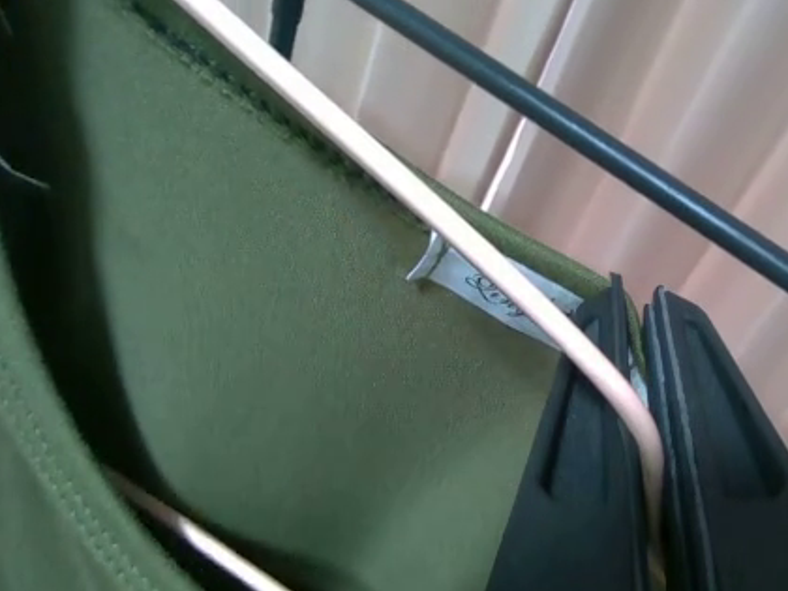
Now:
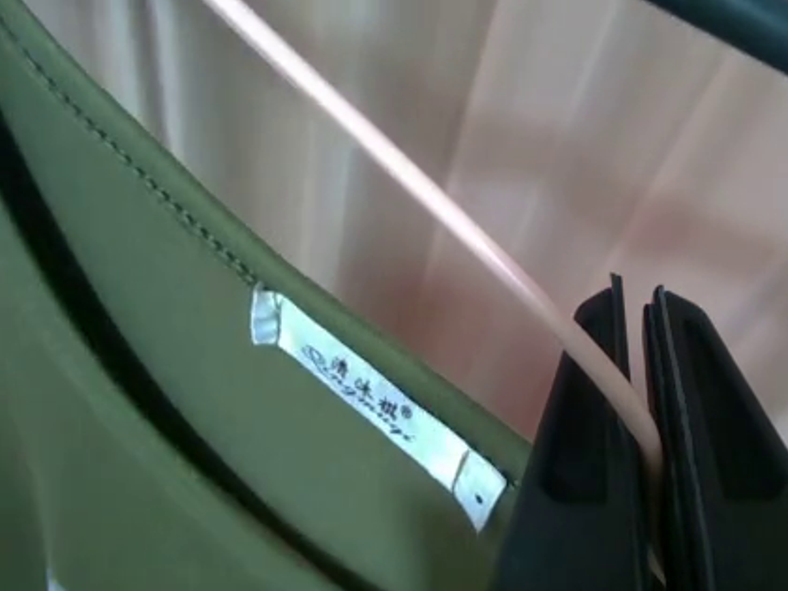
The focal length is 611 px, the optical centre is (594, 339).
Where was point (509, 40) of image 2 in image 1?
[705, 297]
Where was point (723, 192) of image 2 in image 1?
out of view
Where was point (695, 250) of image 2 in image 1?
out of view
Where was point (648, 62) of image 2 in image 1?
out of view
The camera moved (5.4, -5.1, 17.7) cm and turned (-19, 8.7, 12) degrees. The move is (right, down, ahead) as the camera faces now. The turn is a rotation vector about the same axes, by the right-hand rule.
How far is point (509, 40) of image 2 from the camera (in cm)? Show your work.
Match in image 1: (705, 297)
Lens distortion: small
Corrected for the turn = (705, 297) rotated by (19, -8.7, -12) degrees = (582, 69)
Shift in x = 582 - 509 = 73 px
Pixels from centre = 582 - 594 = -12 px
Depth = (focal length * move right - pixels from centre * move ahead) / shift = (611 * 5.4 - (-12) * 17.7) / 73 = (3299.4 - (-212.4)) / 73 = 3511.8 / 73 = 48.1 cm
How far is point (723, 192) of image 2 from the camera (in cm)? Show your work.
Match in image 1: out of view, so can't triangulate
Estimated depth ≈ 55.4 cm
